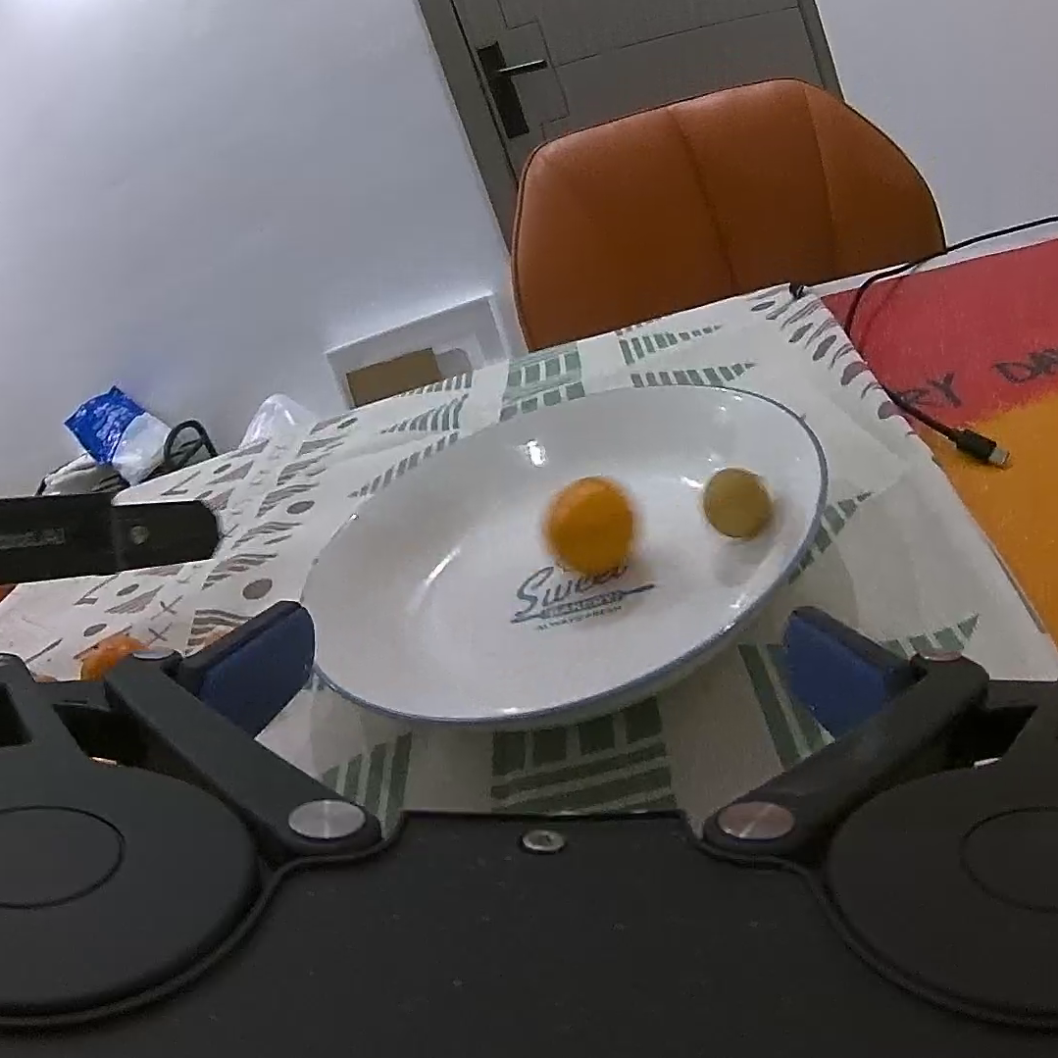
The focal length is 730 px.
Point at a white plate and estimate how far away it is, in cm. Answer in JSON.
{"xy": [443, 611], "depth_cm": 29.5}
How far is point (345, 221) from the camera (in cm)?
171.5
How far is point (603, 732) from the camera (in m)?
0.216
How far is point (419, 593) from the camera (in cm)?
30.7
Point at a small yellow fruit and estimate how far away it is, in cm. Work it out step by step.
Location: (590, 523)
Endpoints: (583, 479), (595, 573)
Span in pixels = √((595 - 583)² + (573 - 479)²) = 95 px
Real span ≈ 3.6 cm
Distance from the camera = focal length × real span / span in pixels = 730 × 3.6 / 95 = 27.7 cm
